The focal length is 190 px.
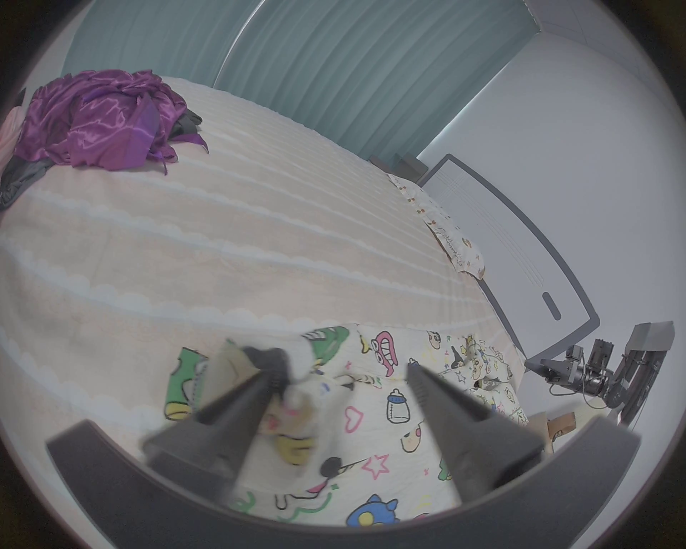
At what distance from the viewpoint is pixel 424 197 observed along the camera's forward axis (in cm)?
91.4

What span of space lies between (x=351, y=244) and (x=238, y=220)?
6.88 inches

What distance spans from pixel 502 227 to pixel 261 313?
1.255 metres

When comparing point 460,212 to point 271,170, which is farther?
point 460,212

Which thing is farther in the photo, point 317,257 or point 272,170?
point 272,170

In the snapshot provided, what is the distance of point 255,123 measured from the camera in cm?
45.8

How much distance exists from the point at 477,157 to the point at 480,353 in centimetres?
141.2

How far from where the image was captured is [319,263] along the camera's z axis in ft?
0.753

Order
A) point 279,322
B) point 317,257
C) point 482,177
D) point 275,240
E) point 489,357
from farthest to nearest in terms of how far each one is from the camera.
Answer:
point 482,177 > point 489,357 > point 317,257 > point 275,240 > point 279,322

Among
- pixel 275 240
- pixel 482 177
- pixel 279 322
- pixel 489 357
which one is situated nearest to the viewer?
pixel 279 322

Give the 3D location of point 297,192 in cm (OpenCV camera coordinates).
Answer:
(-7.9, -14.8, 31.2)

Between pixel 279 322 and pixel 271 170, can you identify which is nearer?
pixel 279 322

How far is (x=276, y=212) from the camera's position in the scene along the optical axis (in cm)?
24.4

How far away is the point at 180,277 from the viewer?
122 millimetres

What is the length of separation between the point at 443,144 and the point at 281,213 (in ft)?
5.586

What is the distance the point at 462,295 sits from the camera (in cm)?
52.8

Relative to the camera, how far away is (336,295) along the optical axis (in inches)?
8.42

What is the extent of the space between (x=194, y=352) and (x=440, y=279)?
530 mm

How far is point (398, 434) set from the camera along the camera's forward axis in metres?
0.126

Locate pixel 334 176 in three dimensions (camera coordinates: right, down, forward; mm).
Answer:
(-20, -285, 499)

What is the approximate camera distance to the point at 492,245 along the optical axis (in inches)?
34.78

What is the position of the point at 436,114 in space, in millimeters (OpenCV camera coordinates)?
(804, -1353, 1151)

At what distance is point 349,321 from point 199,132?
1.472 feet
